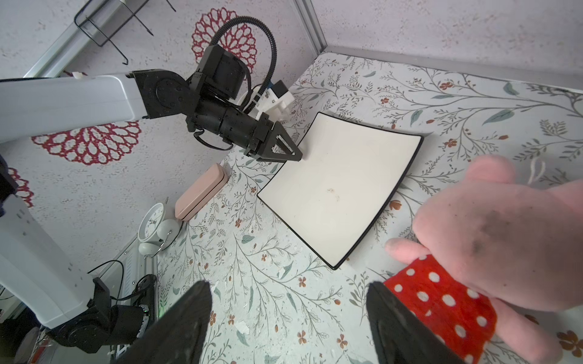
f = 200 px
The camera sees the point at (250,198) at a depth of 45.8 centimeters.
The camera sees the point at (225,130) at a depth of 35.9 centimeters.
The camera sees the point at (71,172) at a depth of 51.3 centimeters.
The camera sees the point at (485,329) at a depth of 15.8 centimeters.
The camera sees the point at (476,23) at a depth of 31.4 centimeters.
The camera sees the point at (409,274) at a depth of 19.4 centimeters.
